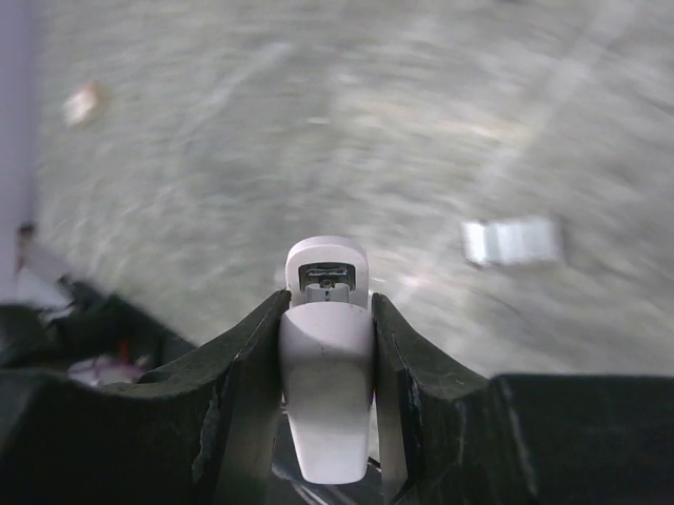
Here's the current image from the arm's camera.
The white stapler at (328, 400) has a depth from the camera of 124 millimetres.
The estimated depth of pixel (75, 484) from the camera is 39 millimetres.
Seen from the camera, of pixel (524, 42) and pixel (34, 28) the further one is pixel (34, 28).
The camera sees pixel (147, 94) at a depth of 454 millimetres.
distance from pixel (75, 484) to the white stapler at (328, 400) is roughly 90 millimetres
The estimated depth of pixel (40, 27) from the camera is 573 millimetres.
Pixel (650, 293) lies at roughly 227 millimetres from the camera.
